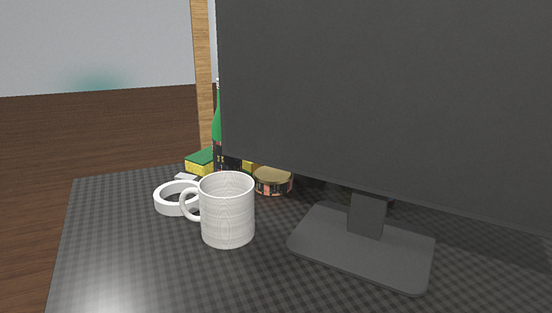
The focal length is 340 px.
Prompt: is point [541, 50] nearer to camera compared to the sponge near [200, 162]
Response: yes

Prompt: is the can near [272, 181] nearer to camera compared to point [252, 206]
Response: no

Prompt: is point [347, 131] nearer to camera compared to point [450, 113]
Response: no

